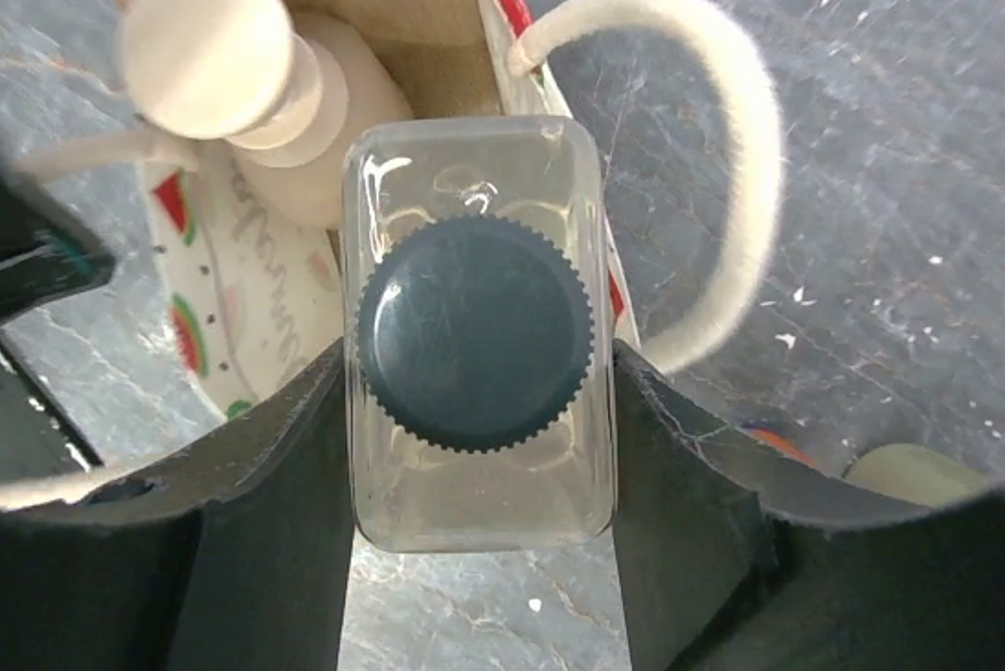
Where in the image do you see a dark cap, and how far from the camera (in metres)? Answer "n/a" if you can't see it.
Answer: 478,333, 0.11 metres
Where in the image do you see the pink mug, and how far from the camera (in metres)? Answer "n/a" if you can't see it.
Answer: n/a
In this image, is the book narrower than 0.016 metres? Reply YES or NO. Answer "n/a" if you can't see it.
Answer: n/a
